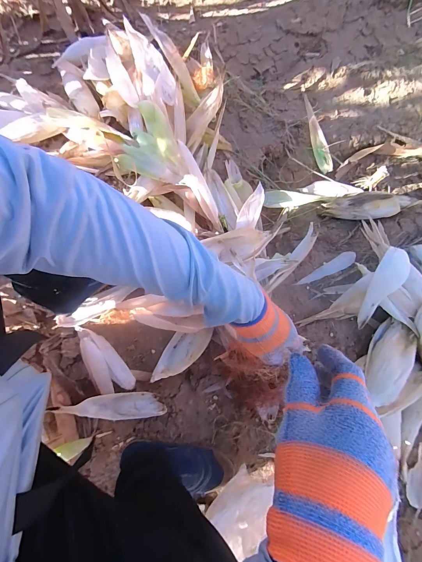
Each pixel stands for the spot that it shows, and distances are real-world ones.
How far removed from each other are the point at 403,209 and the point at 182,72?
26.25 inches

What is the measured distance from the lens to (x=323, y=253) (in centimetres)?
71.1

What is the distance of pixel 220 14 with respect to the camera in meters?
0.917

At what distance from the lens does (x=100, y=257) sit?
0.233 meters

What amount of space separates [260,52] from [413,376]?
40.45 inches

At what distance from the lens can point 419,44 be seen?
2.841ft

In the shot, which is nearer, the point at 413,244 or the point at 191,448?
the point at 191,448

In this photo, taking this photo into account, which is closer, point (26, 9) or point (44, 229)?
point (44, 229)

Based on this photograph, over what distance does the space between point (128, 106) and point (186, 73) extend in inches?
6.41

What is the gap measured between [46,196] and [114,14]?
104.6cm

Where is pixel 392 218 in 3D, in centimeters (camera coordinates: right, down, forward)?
(49.4, -17.2, 75.4)

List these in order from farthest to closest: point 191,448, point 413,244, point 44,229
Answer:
point 413,244 > point 191,448 > point 44,229

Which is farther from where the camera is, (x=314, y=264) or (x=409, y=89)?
(x=409, y=89)

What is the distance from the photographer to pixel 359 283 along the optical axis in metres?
0.632

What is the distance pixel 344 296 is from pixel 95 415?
614 mm

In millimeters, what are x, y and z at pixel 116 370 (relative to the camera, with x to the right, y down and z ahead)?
(-212, 203, 623)

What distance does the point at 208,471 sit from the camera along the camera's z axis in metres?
0.566

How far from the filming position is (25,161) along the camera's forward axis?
0.193 meters

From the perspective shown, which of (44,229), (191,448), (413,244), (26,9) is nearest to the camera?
(44,229)

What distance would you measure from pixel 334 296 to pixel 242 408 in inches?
13.89

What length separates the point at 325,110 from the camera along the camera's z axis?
2.724ft

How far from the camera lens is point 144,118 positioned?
676 millimetres

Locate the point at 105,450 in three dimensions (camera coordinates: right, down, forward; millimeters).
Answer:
(-230, 371, 605)
